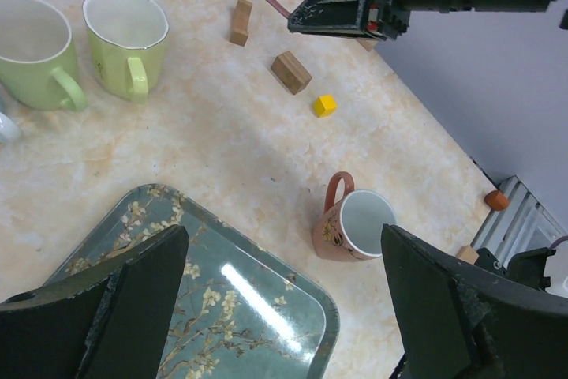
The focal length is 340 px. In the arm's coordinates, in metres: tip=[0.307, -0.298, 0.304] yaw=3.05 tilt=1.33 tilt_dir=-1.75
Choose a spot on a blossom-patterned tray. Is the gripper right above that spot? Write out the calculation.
Blossom-patterned tray: pixel (255, 327)
Spot straight below the gripper: (196, 305)
Gap right in the image: about 0.072 m
Gap up in the image: about -0.021 m
Image right, in the arm's axes = (cos(yaw), sin(yaw)) = (cos(3.05), sin(3.05)) = (-0.996, 0.091)
Image up, in the arm's axes = (-sin(yaw), cos(yaw)) = (-0.091, -0.996)
Move = gap right * image right + gap up * image up = 0.072 * (-0.996, 0.091) + (-0.021) * (-0.091, -0.996) = (-0.070, 0.027) m
Target = tip + move = (0.307, -0.298) + (-0.070, 0.027) = (0.237, -0.271) m
Distance to move = sqrt((-0.070)^2 + 0.027^2) = 0.075 m
Lined up (within 0.02 m)? 0.075 >= 0.02, so no
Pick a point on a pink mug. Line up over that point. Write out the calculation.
Pink mug: pixel (362, 229)
Spot straight below the gripper: (196, 305)
Gap right in the image: about 0.196 m
Gap up in the image: about 0.098 m
Image right, in the arm's axes = (cos(yaw), sin(yaw)) = (cos(3.05), sin(3.05)) = (-0.996, 0.091)
Image up, in the arm's axes = (-sin(yaw), cos(yaw)) = (-0.091, -0.996)
Move = gap right * image right + gap up * image up = 0.196 * (-0.996, 0.091) + 0.098 * (-0.091, -0.996) = (-0.204, -0.080) m
Target = tip + move = (0.307, -0.298) + (-0.204, -0.080) = (0.103, -0.378) m
Distance to move = sqrt((-0.204)^2 + (-0.080)^2) = 0.219 m
Lined up before moving (within 0.02 m)? 0.219 >= 0.02, so no
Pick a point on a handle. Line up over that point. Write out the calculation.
Handle: pixel (5, 132)
Spot straight below the gripper: (196, 305)
Gap right in the image: about -0.203 m
Gap up in the image: about 0.136 m
Image right, in the arm's axes = (cos(yaw), sin(yaw)) = (cos(3.05), sin(3.05)) = (-0.996, 0.091)
Image up, in the arm's axes = (-sin(yaw), cos(yaw)) = (-0.091, -0.996)
Move = gap right * image right + gap up * image up = -0.203 * (-0.996, 0.091) + 0.136 * (-0.091, -0.996) = (0.190, -0.154) m
Target = tip + move = (0.307, -0.298) + (0.190, -0.154) = (0.497, -0.452) m
Distance to move = sqrt(0.190^2 + (-0.154)^2) = 0.245 m
Lined up before moving (within 0.02 m)? 0.245 >= 0.02, so no
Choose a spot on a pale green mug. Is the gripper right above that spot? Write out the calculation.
Pale green mug: pixel (20, 28)
Spot straight below the gripper: (196, 305)
Gap right in the image: about -0.224 m
Gap up in the image: about 0.258 m
Image right, in the arm's axes = (cos(yaw), sin(yaw)) = (cos(3.05), sin(3.05)) = (-0.996, 0.091)
Image up, in the arm's axes = (-sin(yaw), cos(yaw)) = (-0.091, -0.996)
Move = gap right * image right + gap up * image up = -0.224 * (-0.996, 0.091) + 0.258 * (-0.091, -0.996) = (0.200, -0.277) m
Target = tip + move = (0.307, -0.298) + (0.200, -0.277) = (0.507, -0.575) m
Distance to move = sqrt(0.200^2 + (-0.277)^2) = 0.342 m
Lined up (within 0.02 m)? 0.342 >= 0.02, so no
